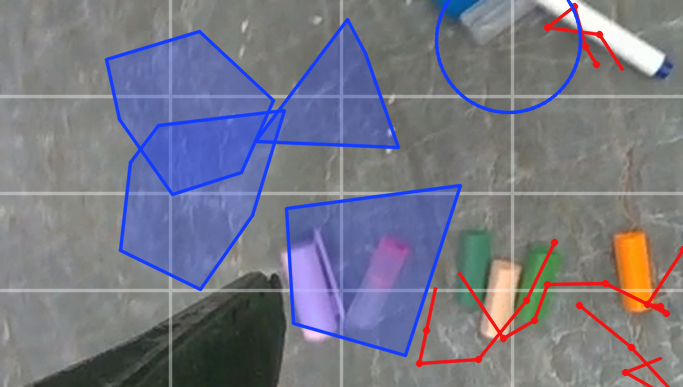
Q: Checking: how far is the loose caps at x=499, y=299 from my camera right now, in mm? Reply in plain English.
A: In this image, the depth of the loose caps at x=499, y=299 is roughly 334 millimetres.
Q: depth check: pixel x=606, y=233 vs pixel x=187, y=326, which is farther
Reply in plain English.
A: Measured from the camera, the farther of pixel x=606, y=233 and pixel x=187, y=326 is pixel x=606, y=233.
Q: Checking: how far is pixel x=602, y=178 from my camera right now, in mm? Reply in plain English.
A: The depth of pixel x=602, y=178 is 321 millimetres.
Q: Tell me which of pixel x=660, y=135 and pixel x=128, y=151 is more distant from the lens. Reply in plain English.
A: Of pixel x=660, y=135 and pixel x=128, y=151, the one sitting further away is pixel x=128, y=151.
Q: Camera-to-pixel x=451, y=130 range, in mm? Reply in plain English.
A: The camera depth at pixel x=451, y=130 is 342 millimetres.
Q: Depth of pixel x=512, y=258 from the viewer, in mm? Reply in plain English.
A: Relative to the camera, pixel x=512, y=258 sits at a depth of 339 millimetres.
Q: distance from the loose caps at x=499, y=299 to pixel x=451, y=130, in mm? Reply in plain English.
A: The estimated distance from pixel x=451, y=130 to the loose caps at x=499, y=299 is 72 millimetres.
